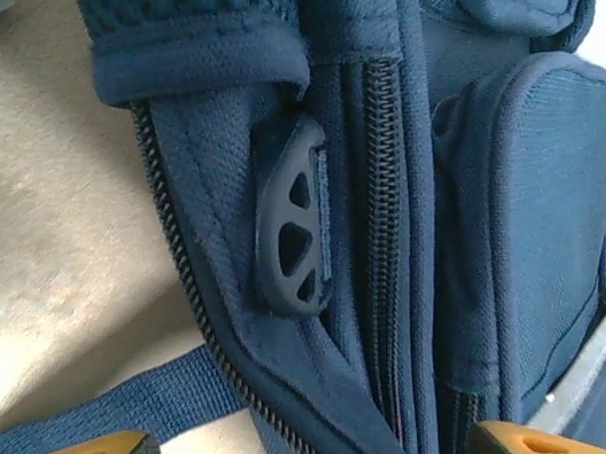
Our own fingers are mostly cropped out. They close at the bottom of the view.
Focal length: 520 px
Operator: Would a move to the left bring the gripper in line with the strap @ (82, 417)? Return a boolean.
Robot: true
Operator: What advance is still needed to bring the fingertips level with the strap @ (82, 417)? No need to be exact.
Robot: 0.03 meters
